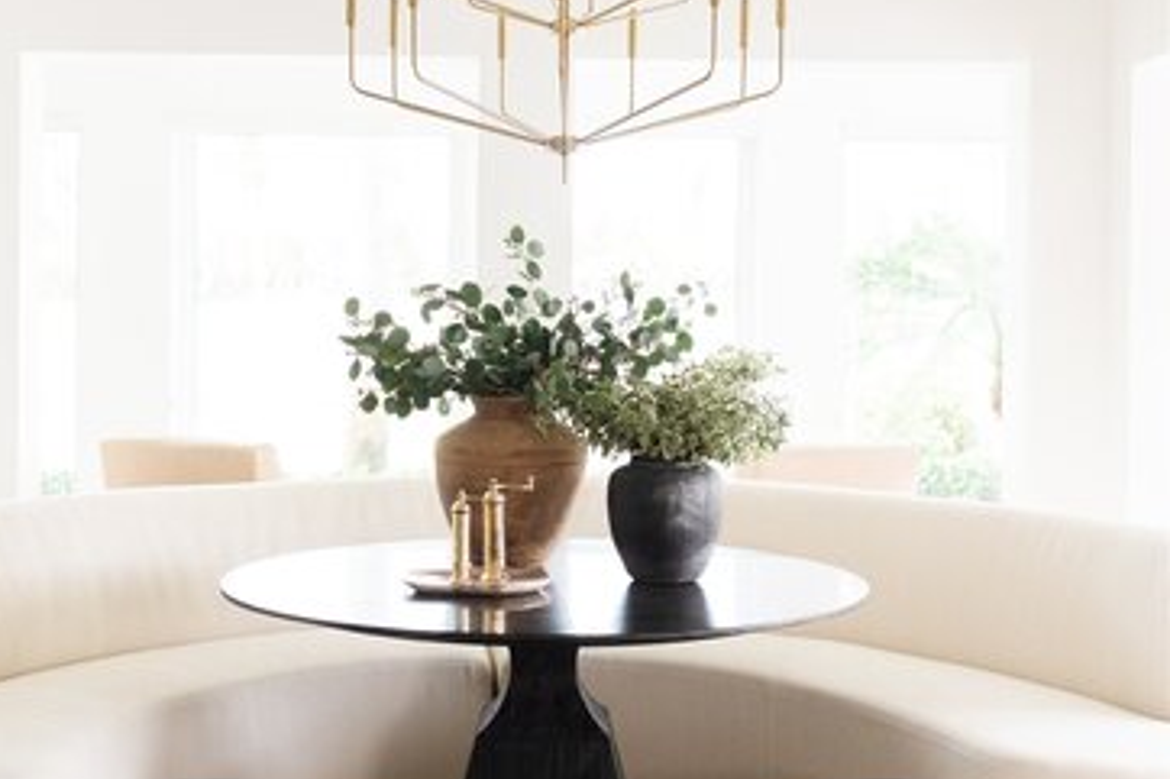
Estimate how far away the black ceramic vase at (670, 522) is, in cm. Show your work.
Edges: (660, 459), (660, 589)
Real size ≈ 22.7 cm
Apparent size = 589 - 459 = 130 px
Focal length ≈ 1850 px
Distance = focal length · real size / apparent size = 1850 · 22.7 / 130 = 323.0 cm
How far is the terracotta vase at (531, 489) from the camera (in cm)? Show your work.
Edges: (437, 440), (568, 518)
Real size ≈ 27.0 cm
Apparent size = √((568 - 437)² + (518 - 440)²) = 152 px
Distance = focal length · real size / apparent size = 1850 · 27.0 / 152 = 328.6 cm
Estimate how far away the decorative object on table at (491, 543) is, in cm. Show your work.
Edges: (405, 580), (550, 580)
Real size ≈ 24.8 cm
Apparent size = 550 - 405 = 145 px
Distance = focal length · real size / apparent size = 1850 · 24.8 / 145 = 316.4 cm
